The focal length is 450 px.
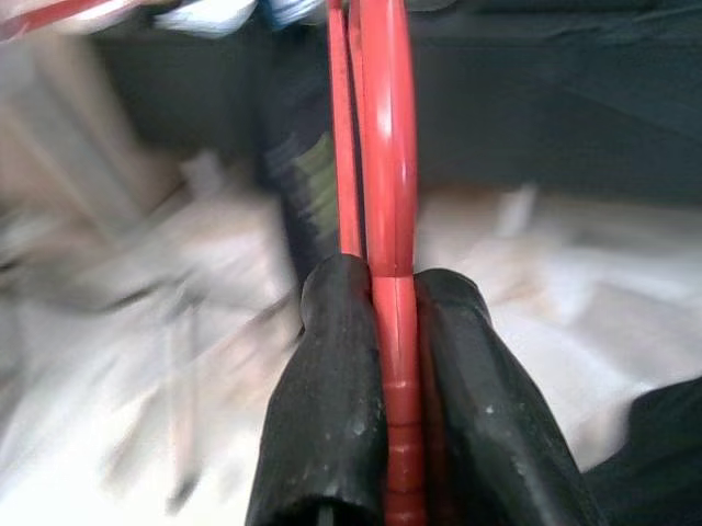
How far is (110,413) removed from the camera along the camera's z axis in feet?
2.900

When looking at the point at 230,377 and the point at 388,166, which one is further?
the point at 230,377

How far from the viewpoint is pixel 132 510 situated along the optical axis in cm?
76.1

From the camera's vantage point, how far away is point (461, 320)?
0.072 metres

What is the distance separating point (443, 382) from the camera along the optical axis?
6.5 cm

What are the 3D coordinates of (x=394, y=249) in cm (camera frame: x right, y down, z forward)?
(0.8, -0.2, 8.3)

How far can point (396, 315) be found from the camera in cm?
7.9

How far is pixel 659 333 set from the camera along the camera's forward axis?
870 mm

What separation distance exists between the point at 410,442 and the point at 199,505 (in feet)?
2.708

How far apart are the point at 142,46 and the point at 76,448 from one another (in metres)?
0.826

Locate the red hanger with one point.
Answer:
(384, 164)

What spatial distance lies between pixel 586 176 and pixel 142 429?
1.027 metres

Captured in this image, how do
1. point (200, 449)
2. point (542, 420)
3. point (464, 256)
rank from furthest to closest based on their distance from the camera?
point (464, 256) → point (200, 449) → point (542, 420)

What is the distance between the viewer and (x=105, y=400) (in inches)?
35.56

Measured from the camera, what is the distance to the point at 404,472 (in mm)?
71

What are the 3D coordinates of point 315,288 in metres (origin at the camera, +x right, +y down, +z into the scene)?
(-0.007, 0.005, 0.084)

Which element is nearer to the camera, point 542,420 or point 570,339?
point 542,420
